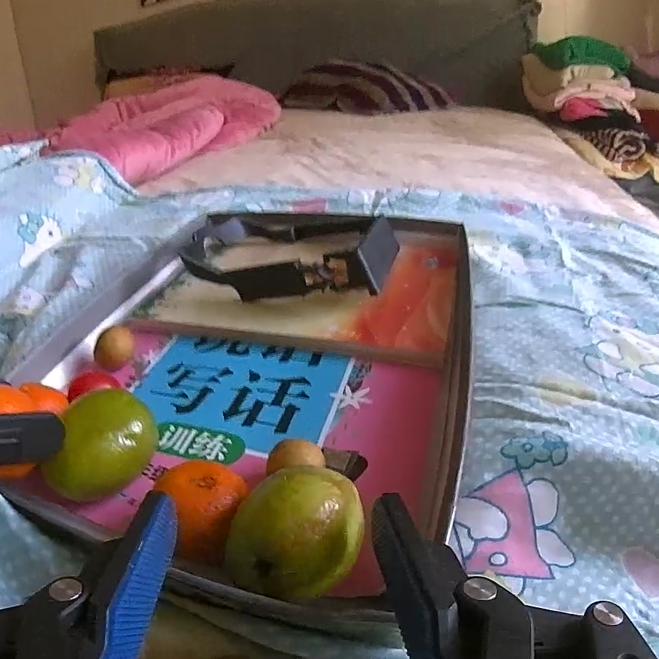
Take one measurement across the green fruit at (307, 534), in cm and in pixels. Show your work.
Actual size ~ 3.9 cm
Edges: (235, 515), (359, 548)
Size in pixels = sqrt((359 - 235)**2 + (548 - 515)**2) = 128 px
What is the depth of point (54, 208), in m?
0.494
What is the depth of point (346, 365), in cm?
23.6
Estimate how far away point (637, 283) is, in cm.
28.5
